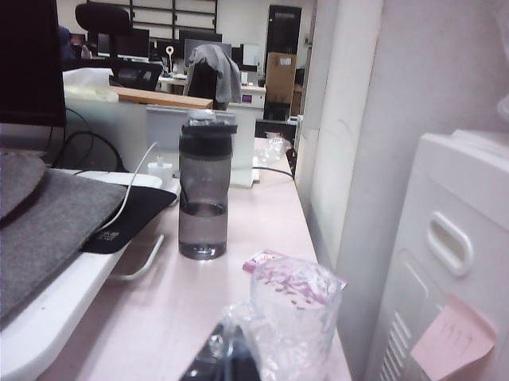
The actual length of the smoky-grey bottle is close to 21.0 cm.
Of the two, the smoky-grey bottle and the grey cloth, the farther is the smoky-grey bottle.
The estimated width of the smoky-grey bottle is 6.6 cm.
